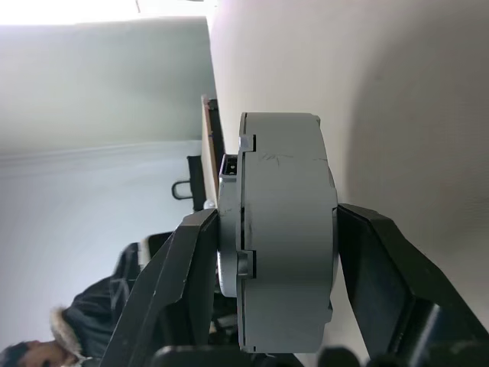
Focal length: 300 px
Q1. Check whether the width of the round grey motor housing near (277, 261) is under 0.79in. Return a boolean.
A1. false

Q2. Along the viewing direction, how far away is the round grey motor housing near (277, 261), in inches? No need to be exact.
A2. around 3in

